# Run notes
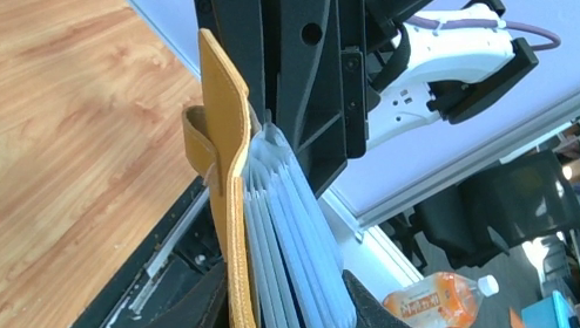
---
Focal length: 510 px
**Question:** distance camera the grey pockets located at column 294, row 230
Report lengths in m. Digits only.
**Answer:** 0.109

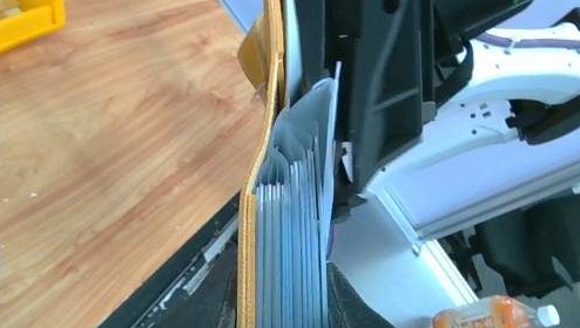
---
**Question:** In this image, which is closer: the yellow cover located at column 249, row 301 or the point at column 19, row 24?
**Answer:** yellow cover located at column 249, row 301

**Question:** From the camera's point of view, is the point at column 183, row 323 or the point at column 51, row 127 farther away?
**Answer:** point at column 51, row 127

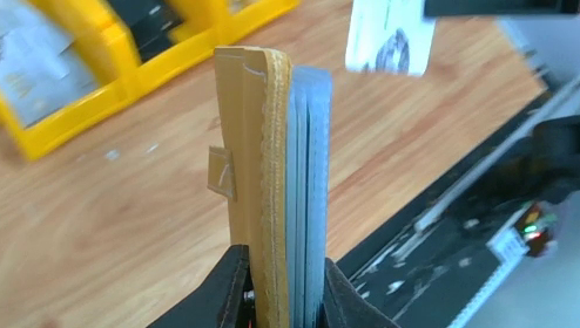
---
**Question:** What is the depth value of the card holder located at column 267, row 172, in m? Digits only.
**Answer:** 0.089

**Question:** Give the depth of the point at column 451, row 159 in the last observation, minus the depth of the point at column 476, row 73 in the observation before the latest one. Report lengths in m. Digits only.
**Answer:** 0.285

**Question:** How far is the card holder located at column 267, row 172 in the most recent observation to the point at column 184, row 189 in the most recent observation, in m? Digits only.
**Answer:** 0.446

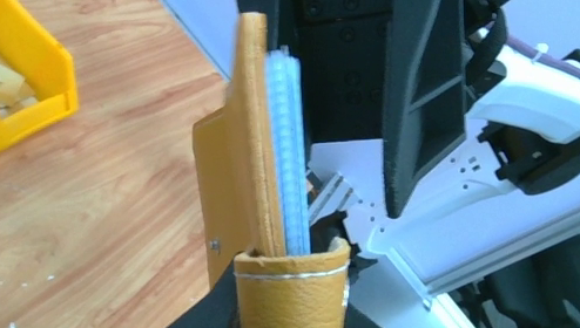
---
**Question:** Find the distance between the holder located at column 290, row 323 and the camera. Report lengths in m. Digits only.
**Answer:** 0.077

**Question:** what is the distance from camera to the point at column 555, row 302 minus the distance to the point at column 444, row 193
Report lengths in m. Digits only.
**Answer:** 1.783

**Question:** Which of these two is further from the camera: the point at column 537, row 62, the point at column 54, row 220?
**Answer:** point at column 54, row 220

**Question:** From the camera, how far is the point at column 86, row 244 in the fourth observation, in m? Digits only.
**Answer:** 0.540

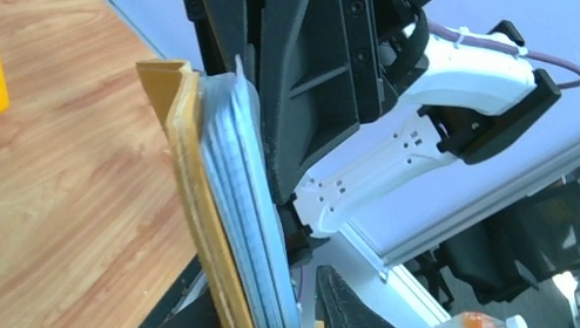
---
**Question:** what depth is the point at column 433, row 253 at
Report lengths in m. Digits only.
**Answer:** 2.621

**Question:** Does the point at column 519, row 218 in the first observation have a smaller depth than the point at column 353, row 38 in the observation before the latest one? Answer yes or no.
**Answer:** no

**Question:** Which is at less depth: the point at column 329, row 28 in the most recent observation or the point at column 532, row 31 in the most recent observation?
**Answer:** point at column 329, row 28 in the most recent observation

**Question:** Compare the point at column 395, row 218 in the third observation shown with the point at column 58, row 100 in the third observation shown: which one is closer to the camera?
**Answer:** point at column 58, row 100 in the third observation shown

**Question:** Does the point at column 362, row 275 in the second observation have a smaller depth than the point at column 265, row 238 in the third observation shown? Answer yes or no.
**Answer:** no

